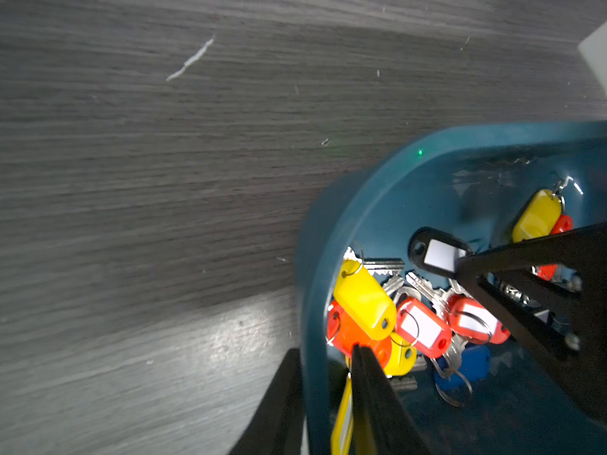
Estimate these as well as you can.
Q1. Tell me if point (508, 196) is farther away than point (251, 105). (Y/N)
A1. Y.

Q2. Taking 0.2 meters as the threshold, is point (111, 287) beyond it from the camera? (Y/N)
A2. N.

Q3. Say which is more distant from the camera: point (46, 333) or point (449, 331).
A3. Point (449, 331) is the farther one.

Q4. Please determine whether point (467, 413) is closer to the camera than point (211, 169). (Y/N)
A4. N.

Q5. Tell me the distance between point (449, 331) and point (467, 413). Use m. A rough figure will do.
A5. About 0.04 meters, straight-line.

